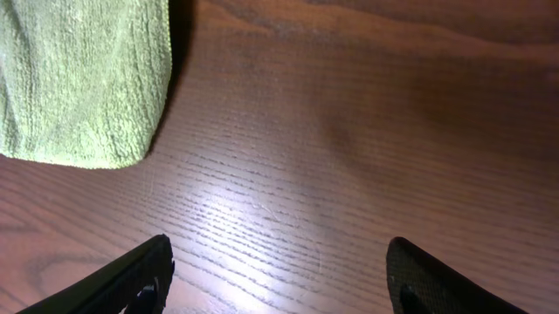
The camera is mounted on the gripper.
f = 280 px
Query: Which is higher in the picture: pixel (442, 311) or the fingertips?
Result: In the picture, the fingertips appear higher than pixel (442, 311).
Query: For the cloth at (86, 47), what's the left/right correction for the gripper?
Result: Close to 0.135 m to the left.
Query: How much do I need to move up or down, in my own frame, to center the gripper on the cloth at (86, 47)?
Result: Jog 0.059 m up.
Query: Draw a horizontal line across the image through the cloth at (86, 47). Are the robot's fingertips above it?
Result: No.
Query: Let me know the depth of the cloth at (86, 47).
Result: Close to 0.197 m.
